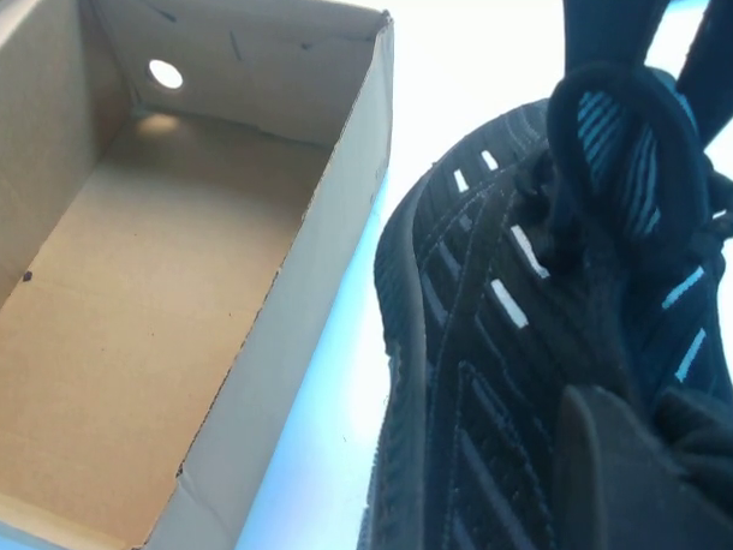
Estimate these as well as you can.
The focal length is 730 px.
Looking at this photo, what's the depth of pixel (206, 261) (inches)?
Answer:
18.9 in
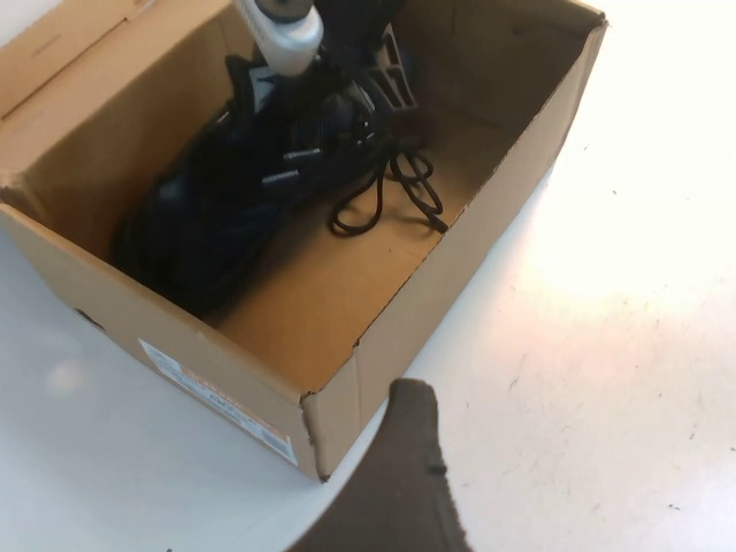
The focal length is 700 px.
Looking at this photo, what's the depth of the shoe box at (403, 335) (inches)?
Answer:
15.1 in
